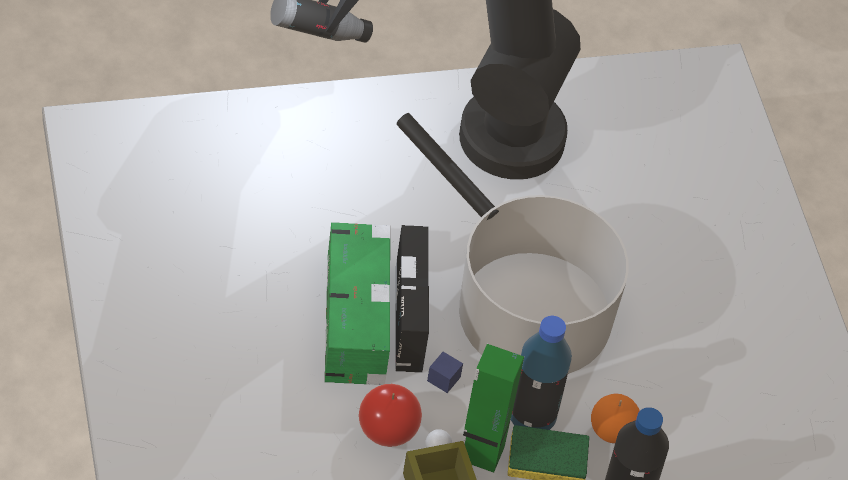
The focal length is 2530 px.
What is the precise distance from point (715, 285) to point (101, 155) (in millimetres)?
809

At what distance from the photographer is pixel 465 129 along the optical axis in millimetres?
3317

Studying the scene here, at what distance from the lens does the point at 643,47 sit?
15.134 ft

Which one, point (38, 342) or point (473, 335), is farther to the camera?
point (38, 342)

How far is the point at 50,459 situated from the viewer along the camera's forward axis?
3.951 meters

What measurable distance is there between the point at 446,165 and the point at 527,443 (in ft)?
1.213

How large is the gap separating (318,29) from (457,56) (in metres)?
1.263

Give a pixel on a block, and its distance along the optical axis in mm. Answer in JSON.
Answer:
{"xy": [445, 372], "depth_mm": 3079}

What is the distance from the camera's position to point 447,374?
3078mm

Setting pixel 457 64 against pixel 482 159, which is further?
pixel 457 64

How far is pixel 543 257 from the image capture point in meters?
3.236

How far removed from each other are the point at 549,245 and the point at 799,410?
0.378 m

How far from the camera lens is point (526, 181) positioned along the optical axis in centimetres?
331.6

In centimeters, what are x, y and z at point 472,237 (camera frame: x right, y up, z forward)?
(6.0, 0.3, 311.1)

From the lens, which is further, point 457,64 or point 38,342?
point 457,64

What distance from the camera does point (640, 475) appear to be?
9.641 ft

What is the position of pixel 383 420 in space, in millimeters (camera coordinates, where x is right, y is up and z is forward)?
(-48, -213, 2991)

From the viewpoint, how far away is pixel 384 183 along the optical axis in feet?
10.798
